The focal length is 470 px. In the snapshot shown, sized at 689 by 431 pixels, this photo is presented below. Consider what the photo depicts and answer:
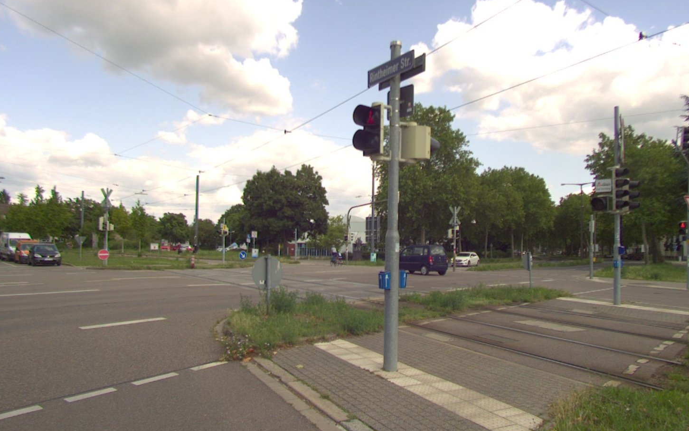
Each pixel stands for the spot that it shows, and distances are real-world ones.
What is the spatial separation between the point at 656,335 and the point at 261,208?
57507mm

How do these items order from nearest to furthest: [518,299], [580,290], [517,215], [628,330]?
[628,330], [518,299], [580,290], [517,215]

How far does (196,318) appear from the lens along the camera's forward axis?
9.11 metres

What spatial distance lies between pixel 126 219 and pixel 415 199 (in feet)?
115

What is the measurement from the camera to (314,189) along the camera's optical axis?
6658 centimetres

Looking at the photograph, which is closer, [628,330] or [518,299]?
[628,330]

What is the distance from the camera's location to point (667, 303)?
1309 centimetres

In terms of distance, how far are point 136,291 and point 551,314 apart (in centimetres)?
1173

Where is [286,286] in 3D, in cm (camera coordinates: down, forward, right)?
(138, 944, -116)

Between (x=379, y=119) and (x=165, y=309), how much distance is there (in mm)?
7246

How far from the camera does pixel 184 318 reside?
29.6 feet

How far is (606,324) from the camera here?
9239 millimetres

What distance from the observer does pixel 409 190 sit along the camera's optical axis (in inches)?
2001

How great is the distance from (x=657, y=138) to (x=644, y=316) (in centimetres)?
6414

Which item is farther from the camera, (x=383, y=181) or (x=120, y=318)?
(x=383, y=181)

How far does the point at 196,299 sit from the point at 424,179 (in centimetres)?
4119

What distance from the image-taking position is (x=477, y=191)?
65006mm

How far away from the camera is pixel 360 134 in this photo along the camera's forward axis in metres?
5.23

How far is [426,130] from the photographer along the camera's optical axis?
541 cm

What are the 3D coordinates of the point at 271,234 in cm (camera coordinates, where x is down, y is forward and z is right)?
(279, 7236, -1114)

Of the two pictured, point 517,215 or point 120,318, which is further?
point 517,215

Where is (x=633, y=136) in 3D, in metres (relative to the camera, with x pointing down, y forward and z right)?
(-6.88, 43.42, 26.09)

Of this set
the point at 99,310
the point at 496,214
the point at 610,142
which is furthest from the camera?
the point at 496,214
